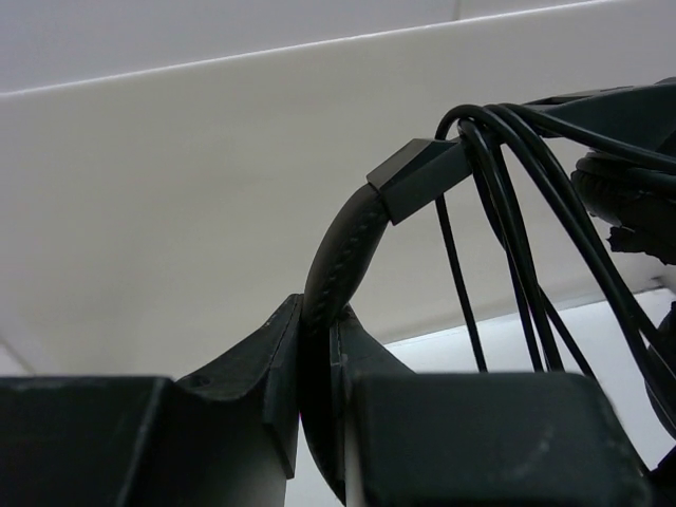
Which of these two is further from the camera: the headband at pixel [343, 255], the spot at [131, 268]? spot at [131, 268]
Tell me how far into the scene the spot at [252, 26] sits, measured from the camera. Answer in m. 0.417
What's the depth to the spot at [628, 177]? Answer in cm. 11.2
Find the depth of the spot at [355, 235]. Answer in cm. 11.3
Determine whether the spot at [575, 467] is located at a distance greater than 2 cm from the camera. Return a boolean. True
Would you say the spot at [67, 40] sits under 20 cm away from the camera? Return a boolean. False
